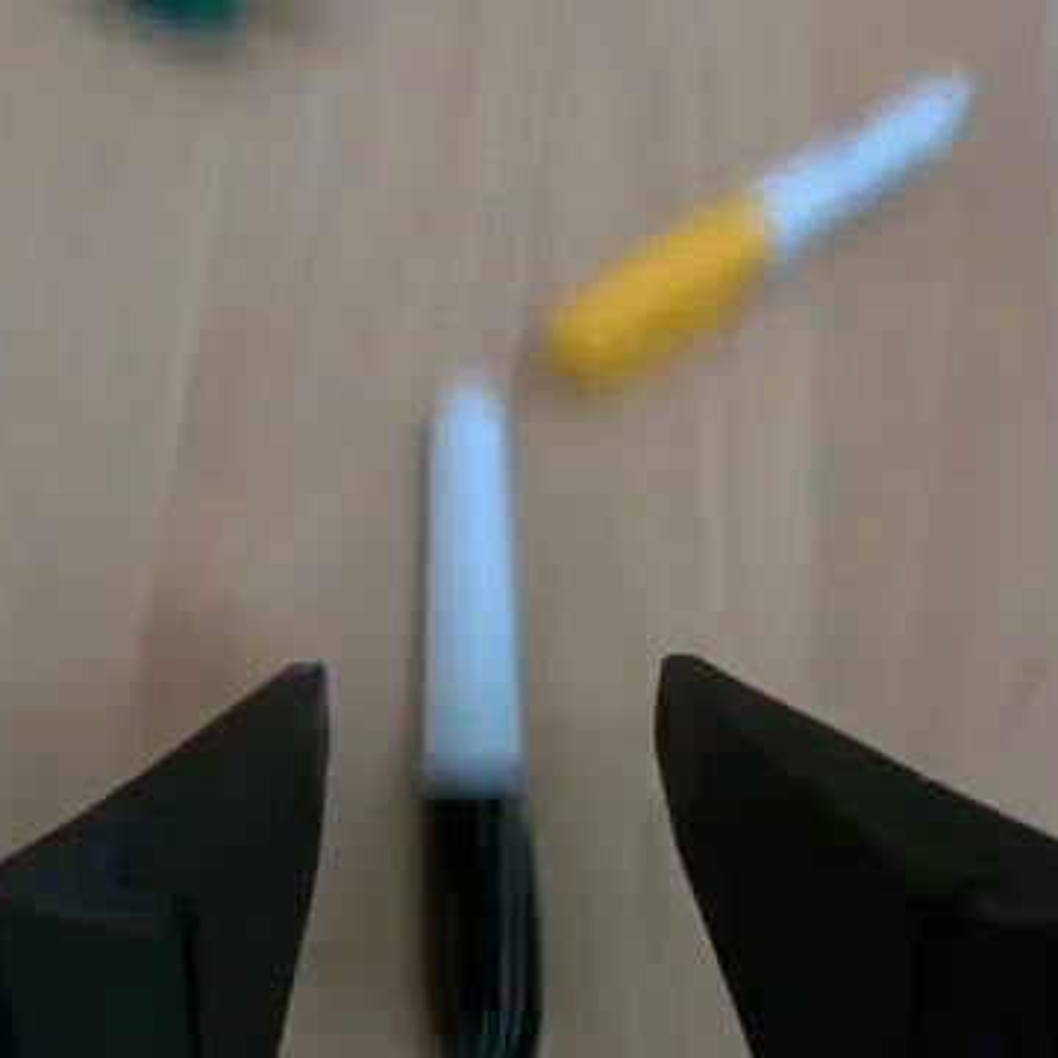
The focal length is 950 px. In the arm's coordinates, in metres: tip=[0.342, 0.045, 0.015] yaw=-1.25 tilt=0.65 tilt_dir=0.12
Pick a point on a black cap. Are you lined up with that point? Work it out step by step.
Black cap: at (480, 918)
Going straight down, the gripper lands at: (459, 704)
Error right in the image ≈ 0.002 m
Error up in the image ≈ -0.026 m
Image right, in the arm's axes = (cos(yaw), sin(yaw)) = (cos(-1.25), sin(-1.25)) = (0.315, -0.949)
Image up, in the arm's axes = (-sin(yaw), cos(yaw)) = (0.949, 0.315)
Move = error right × image right + error up × image up = 0.002 × (0.315, -0.949) + (-0.026) × (0.949, 0.315) = (-0.024, -0.010) m
Target = tip + move = (0.342, 0.045) + (-0.024, -0.010) = (0.318, 0.035) m
Length of the move = √((-0.024)² + (-0.010)²) = 0.026 m
Lined up (within 0.02 m)? 0.026 ≥ 0.02, so no
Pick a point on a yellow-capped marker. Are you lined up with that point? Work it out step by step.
Yellow-capped marker: at (739, 242)
Going straight down, the gripper lands at: (459, 704)
Error right in the image ≈ 0.045 m
Error up in the image ≈ 0.072 m
Image right, in the arm's axes = (cos(yaw), sin(yaw)) = (cos(-1.25), sin(-1.25)) = (0.315, -0.949)
Image up, in the arm's axes = (-sin(yaw), cos(yaw)) = (0.949, 0.315)
Move = error right × image right + error up × image up = 0.045 × (0.315, -0.949) + 0.072 × (0.949, 0.315) = (0.083, -0.020) m
Target = tip + move = (0.342, 0.045) + (0.083, -0.020) = (0.425, 0.025) m
Length of the move = √(0.083² + (-0.020)²) = 0.085 m
Lined up (within 0.02 m)? 0.085 ≥ 0.02, so no
